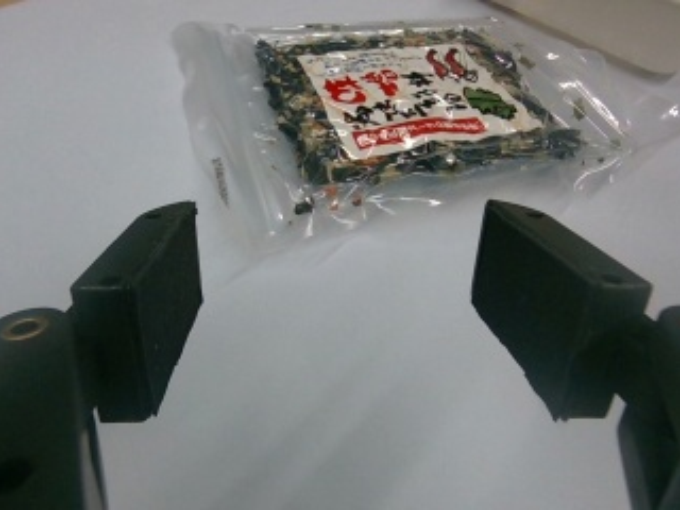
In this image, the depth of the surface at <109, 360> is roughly 7.2 centimeters.
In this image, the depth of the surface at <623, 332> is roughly 7.7 centimeters.
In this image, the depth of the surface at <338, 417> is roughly 17.1 centimeters.
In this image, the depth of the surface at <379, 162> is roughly 23.8 centimeters.
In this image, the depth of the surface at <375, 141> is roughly 24.5 centimeters.
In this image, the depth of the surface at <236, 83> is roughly 26.9 centimeters.
